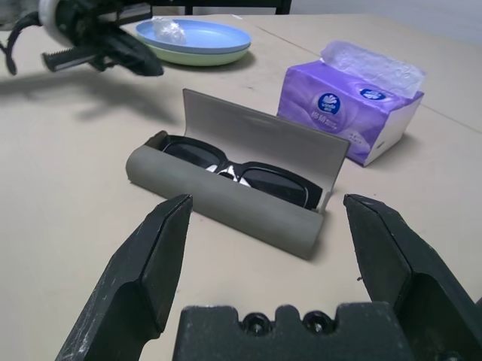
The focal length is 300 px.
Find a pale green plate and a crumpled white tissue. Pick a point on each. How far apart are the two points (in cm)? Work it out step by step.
Pale green plate: pixel (197, 59), depth ≈ 43.5 cm
Crumpled white tissue: pixel (167, 28), depth ≈ 44.1 cm
Offset in the image plane ≈ 6.7 cm
Depth offset = 44.1 - 43.5 = 0.6 cm
Total distance = √(offset in the image plane² + depth offset²) = √(6.7² + 0.6²) = 6.7 cm
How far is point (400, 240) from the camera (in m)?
0.088
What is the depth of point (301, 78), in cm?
31.2
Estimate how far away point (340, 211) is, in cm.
24.2
